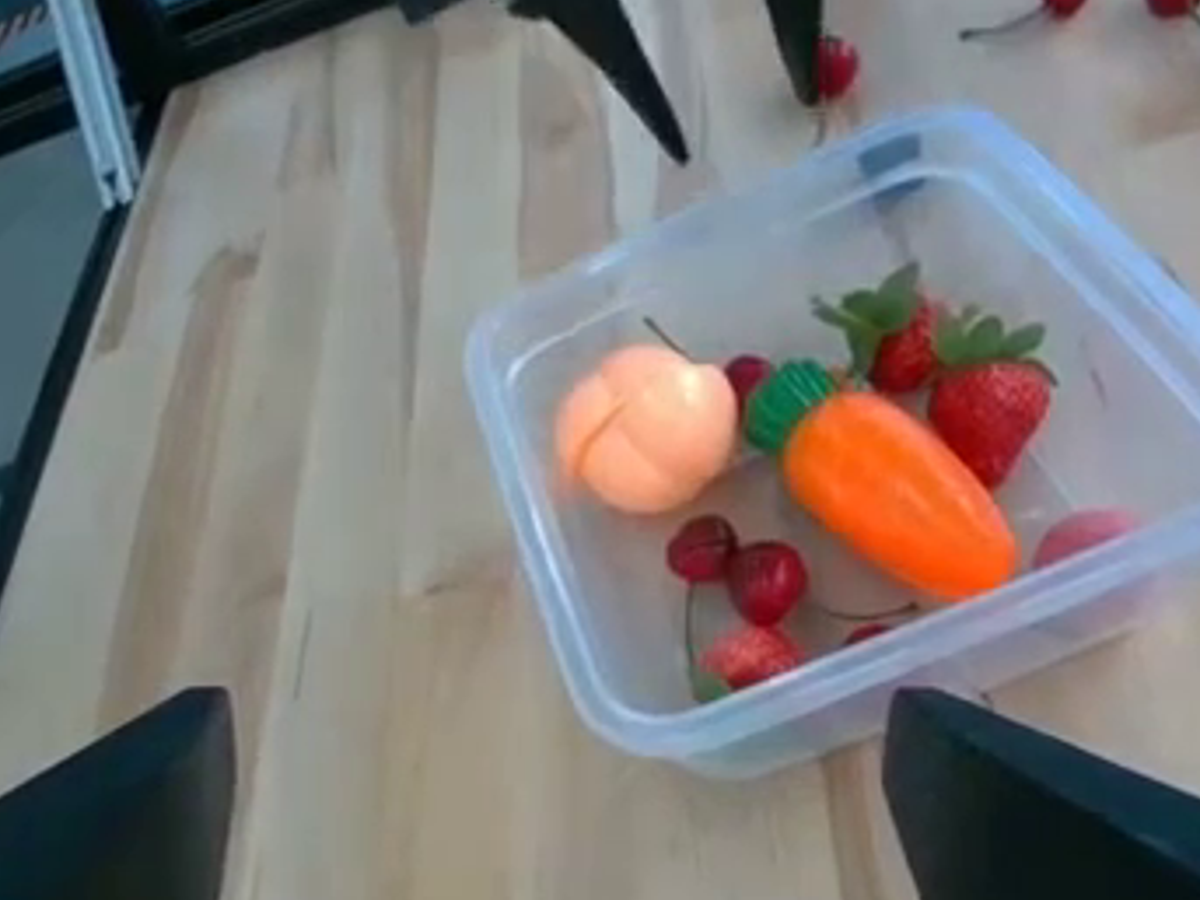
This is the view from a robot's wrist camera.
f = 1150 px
**Question:** If I drag the round peach-orange fruit near 645,432 straight toward the orange carrot, which way does it move in the image, left or right?
1. left
2. right
**Answer:** 2. right

**Question:** With x growing to the right, is centre_x minus the orange carrot's x greater than zero?
1. yes
2. no
**Answer:** 2. no

